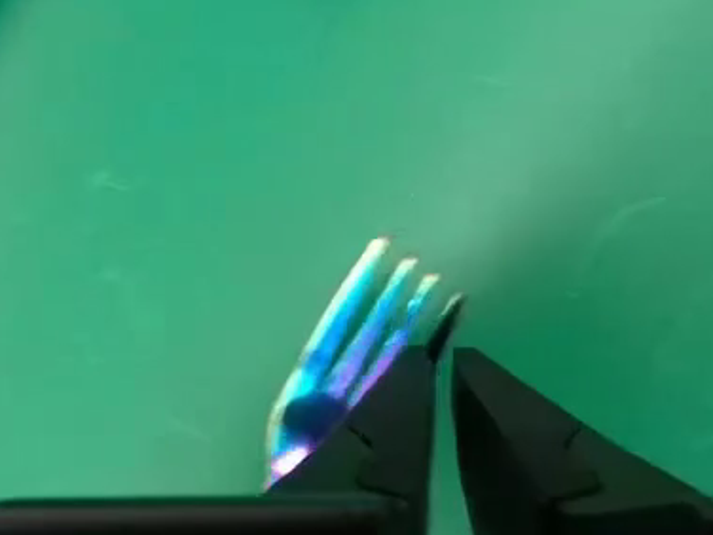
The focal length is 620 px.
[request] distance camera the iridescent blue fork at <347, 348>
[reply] In this image, the depth of the iridescent blue fork at <347, 348> is roughly 0.125 metres.
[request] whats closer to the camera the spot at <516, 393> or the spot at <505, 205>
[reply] Between the spot at <516, 393> and the spot at <505, 205>, the one closer to the camera is the spot at <516, 393>.
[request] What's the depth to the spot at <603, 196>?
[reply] The depth of the spot at <603, 196> is 0.116 metres.
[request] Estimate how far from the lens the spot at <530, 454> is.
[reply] The distance between the lens and the spot at <530, 454> is 0.066 metres.
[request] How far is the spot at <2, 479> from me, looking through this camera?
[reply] The spot at <2, 479> is at a depth of 0.142 metres.
